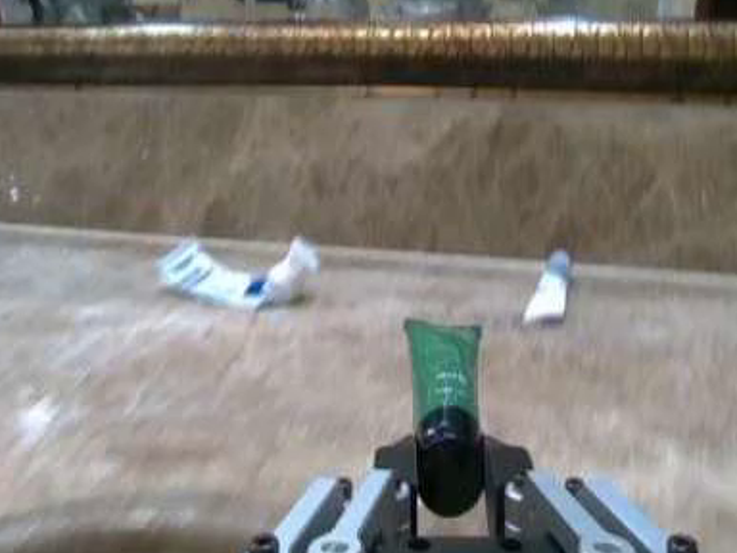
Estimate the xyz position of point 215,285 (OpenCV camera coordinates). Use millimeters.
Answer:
(-138, 6, 585)

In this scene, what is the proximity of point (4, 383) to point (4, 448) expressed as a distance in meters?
0.081

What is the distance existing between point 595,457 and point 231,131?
0.488 metres

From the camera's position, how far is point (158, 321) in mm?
525

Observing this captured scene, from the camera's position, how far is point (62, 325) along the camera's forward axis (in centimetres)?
52.6

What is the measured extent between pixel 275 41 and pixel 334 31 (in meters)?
0.065

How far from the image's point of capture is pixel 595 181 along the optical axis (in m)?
0.590

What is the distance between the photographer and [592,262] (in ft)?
1.992

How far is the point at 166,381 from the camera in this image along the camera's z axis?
1.427 feet

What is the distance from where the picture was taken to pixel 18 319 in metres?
0.539

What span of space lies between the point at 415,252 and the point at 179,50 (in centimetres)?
29.7

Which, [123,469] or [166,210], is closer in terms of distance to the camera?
[123,469]

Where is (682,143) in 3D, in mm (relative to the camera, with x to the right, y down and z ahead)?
(294, -94, 562)

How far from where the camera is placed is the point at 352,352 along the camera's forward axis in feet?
1.521

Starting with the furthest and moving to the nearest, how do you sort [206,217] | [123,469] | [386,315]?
[206,217] → [386,315] → [123,469]

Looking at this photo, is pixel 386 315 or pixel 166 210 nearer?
pixel 386 315

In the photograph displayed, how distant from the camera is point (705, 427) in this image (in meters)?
0.356

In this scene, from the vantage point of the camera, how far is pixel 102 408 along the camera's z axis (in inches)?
16.05

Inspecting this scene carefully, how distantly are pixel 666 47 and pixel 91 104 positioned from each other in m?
0.614

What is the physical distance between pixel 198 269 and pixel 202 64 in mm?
184

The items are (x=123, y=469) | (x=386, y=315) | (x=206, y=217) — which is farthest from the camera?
(x=206, y=217)

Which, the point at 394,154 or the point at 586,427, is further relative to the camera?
the point at 394,154

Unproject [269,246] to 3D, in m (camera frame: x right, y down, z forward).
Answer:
(-0.108, -0.025, 0.699)
